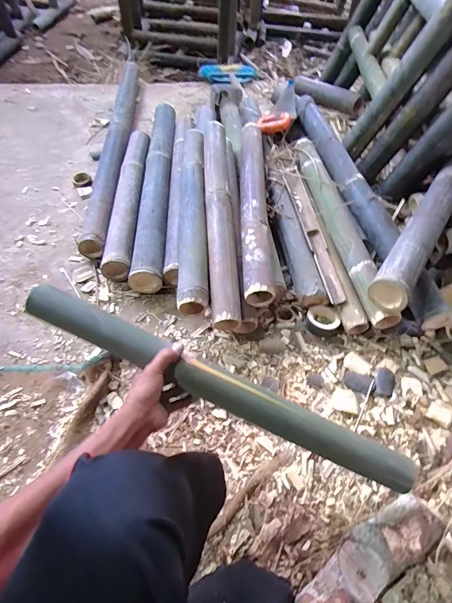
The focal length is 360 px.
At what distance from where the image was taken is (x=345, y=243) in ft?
2.945

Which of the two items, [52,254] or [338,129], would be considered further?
[338,129]

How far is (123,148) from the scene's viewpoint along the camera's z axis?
1.139m

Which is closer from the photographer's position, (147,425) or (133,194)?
(147,425)

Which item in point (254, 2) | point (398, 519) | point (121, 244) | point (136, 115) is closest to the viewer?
point (398, 519)

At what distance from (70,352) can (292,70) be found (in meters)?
2.134

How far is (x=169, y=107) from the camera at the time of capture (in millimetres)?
1308

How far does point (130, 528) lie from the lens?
8.90 inches

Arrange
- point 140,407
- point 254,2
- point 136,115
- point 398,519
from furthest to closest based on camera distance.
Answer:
point 254,2, point 136,115, point 398,519, point 140,407

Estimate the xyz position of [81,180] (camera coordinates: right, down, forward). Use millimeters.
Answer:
(-443, -371, 1096)

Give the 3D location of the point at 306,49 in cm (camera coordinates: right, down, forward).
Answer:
(50.5, -157.2, 223.3)

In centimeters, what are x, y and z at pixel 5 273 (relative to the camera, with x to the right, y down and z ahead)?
(-55.5, -7.0, 90.0)

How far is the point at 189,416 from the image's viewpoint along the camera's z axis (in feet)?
2.351

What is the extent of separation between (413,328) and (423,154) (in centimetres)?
52.6

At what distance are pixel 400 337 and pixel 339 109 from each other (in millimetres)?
1065

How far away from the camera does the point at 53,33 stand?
216.3cm

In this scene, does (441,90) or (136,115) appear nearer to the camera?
(441,90)

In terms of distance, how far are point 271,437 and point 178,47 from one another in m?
2.266

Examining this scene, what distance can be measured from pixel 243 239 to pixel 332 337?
0.314m

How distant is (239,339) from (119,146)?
760mm

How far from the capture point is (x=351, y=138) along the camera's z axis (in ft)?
3.713

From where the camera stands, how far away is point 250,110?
127.8 cm

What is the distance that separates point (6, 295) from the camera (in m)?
0.863
